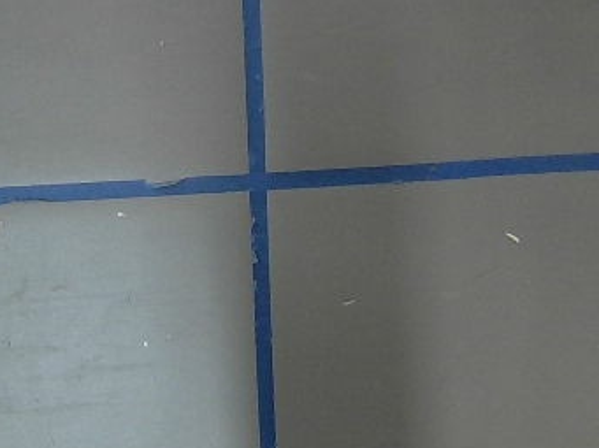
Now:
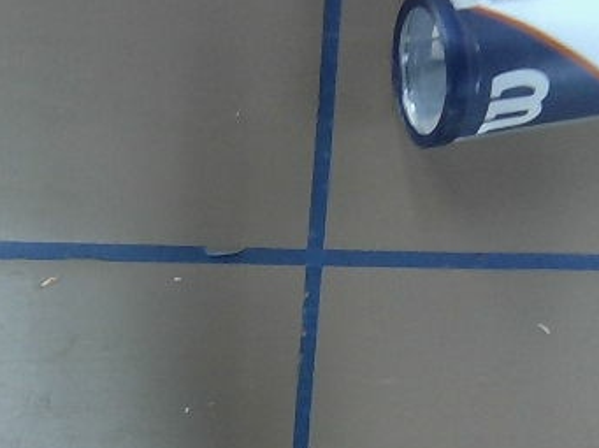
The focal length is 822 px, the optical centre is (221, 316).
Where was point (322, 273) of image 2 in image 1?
[267, 197]
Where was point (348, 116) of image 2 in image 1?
[277, 32]
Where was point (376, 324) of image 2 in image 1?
[330, 245]
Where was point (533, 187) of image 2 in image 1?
[485, 87]
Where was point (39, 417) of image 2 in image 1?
[2, 359]
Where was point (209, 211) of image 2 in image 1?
[145, 143]
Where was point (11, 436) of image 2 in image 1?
out of view
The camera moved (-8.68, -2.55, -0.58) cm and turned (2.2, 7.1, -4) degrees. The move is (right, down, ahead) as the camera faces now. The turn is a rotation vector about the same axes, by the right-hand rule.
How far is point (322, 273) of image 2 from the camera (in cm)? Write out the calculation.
Same point in image 1: (267, 197)
Lens distortion: small
Corrected for the turn = (267, 197) rotated by (-2.2, -7.1, 4) degrees = (172, 229)
Parallax in x = 172 - 322 = -150 px
Pixels from centre = 172 - 221 = -49 px
Depth = (focal length * move right - pixels from centre * move ahead) / parallax = (822 * (-8.68) - (-49) * (-0.58)) / (-150) = (-7134.96 - 28.42) / (-150) = -7163.38 / (-150) = 47.8 cm
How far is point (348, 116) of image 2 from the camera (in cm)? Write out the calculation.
Same point in image 1: (277, 32)
Lens distortion: small
Corrected for the turn = (277, 32) rotated by (-2.2, -7.1, 4) degrees = (193, 68)
Parallax in x = 193 - 348 = -155 px
Pixels from centre = 193 - 221 = -28 px
Depth = (focal length * move right - pixels from centre * move ahead) / parallax = (822 * (-8.68) - (-28) * (-0.58)) / (-155) = (-7134.96 - 16.24) / (-155) = -7151.2 / (-155) = 46.1 cm
